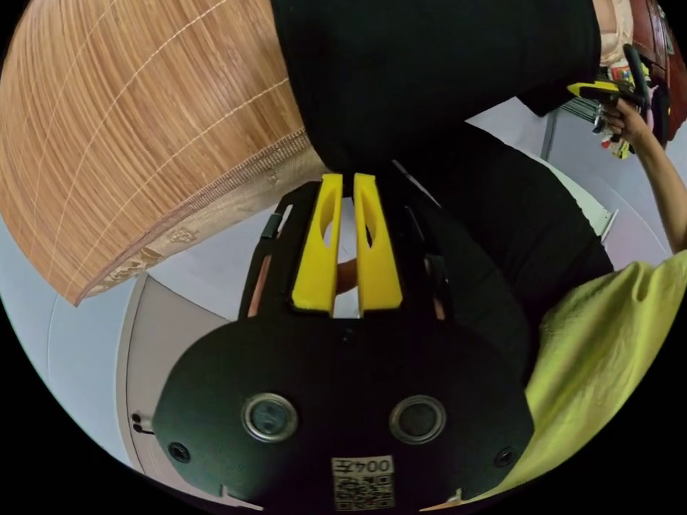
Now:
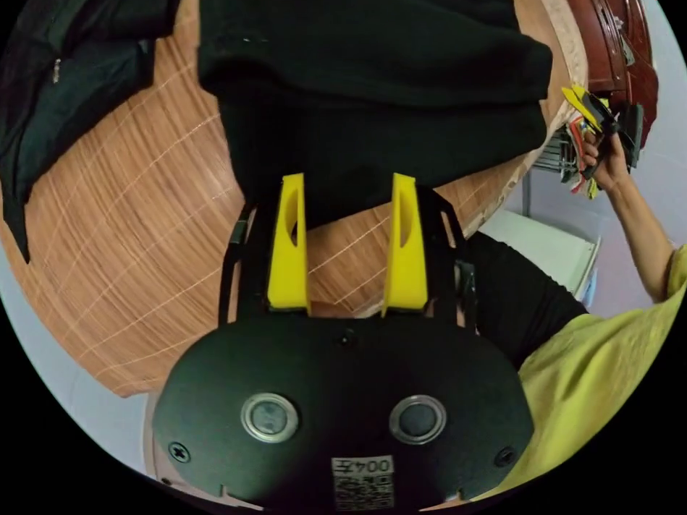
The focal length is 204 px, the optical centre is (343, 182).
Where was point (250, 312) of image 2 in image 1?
on the gripper
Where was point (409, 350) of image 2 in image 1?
on the gripper
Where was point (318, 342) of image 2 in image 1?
on the gripper
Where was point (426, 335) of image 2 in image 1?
on the gripper
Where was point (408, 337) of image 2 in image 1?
on the gripper
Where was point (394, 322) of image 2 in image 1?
on the gripper
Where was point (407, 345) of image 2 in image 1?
on the gripper
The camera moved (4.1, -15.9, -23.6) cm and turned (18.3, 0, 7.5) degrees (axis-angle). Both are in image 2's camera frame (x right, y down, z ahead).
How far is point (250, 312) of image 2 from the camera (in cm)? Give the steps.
Same point in image 1: it moves with the camera, so can't triangulate
Depth: about 5.7 cm
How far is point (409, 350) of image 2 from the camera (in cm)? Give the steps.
Same point in image 1: it moves with the camera, so can't triangulate
Depth: about 4.3 cm
